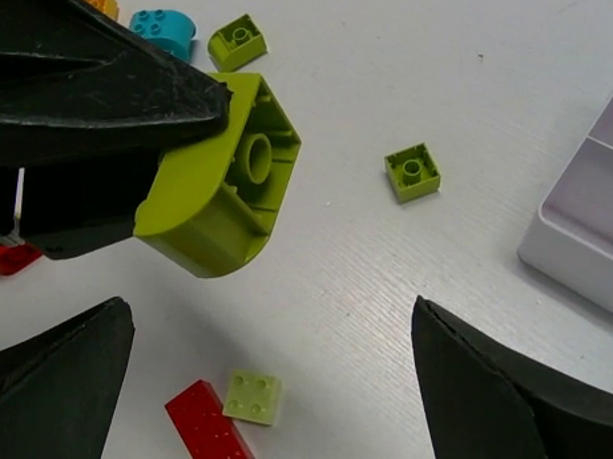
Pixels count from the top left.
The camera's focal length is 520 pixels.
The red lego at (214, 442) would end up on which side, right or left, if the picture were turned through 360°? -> left
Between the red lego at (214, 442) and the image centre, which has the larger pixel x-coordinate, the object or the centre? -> the centre
